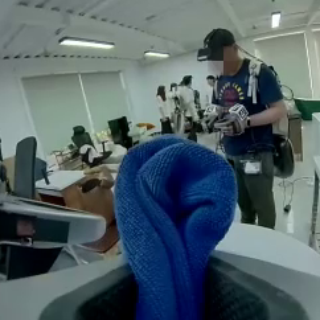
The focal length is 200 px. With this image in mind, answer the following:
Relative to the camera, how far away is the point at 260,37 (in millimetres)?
4365

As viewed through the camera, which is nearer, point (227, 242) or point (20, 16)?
point (227, 242)

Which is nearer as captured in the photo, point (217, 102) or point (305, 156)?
point (217, 102)

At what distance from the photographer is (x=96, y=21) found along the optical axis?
9.459ft

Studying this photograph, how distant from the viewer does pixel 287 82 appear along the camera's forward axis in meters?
4.385

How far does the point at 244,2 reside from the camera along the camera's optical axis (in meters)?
3.002

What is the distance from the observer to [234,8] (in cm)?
328.0

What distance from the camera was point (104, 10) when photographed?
266.0 cm

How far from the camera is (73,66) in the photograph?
4.661 metres

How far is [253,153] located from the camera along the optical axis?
1184mm

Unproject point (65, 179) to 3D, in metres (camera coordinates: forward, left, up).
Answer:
(1.975, 0.972, -0.200)

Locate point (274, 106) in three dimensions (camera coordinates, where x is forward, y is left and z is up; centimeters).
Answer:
(102.3, -65.9, 30.9)

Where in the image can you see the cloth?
(168, 213)

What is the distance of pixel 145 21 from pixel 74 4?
1.641 m

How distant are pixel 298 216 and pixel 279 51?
15.091 feet

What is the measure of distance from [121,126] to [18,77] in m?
2.790

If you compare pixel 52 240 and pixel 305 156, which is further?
pixel 305 156

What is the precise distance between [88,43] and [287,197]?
3.798 meters
